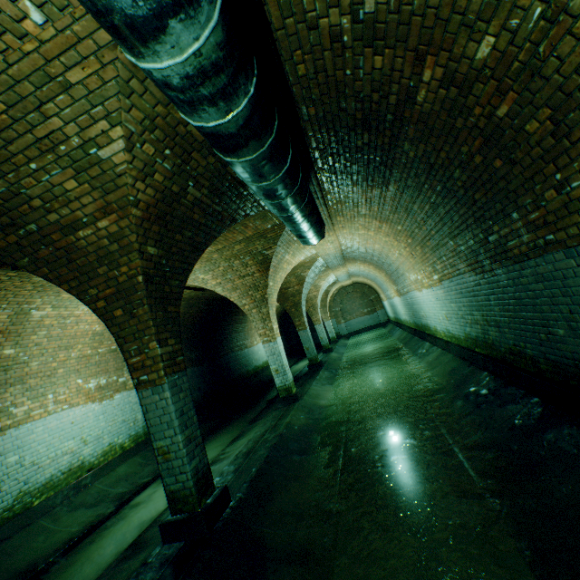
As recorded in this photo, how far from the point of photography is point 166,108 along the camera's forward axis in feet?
9.12

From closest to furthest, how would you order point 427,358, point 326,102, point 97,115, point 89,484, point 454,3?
point 454,3 < point 97,115 < point 326,102 < point 89,484 < point 427,358

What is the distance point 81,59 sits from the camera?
2.18m

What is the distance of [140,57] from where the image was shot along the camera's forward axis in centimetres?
149

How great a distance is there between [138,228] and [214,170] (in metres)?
1.27

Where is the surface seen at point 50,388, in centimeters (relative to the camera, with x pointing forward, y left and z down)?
(700, 579, 237)

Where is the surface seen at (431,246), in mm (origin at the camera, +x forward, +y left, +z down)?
(6230, -3047, -944)

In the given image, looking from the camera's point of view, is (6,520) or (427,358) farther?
(427,358)

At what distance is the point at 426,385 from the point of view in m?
6.96

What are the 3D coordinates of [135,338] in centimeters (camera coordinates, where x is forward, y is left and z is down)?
(378, 201, 63)

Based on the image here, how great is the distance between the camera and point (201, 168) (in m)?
3.69

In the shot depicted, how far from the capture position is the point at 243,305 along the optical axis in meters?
8.61

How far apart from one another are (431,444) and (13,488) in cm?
803

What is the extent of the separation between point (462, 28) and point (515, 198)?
173cm

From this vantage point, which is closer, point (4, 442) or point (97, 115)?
point (97, 115)

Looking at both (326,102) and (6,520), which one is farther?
(6,520)

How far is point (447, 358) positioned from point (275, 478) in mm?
5543

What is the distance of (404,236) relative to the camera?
731 cm

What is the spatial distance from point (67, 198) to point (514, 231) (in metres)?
4.94

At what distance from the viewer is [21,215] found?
312 cm

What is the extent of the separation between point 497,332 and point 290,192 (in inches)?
166

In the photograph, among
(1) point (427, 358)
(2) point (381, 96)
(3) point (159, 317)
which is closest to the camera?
(2) point (381, 96)

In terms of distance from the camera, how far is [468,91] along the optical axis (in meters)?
2.60
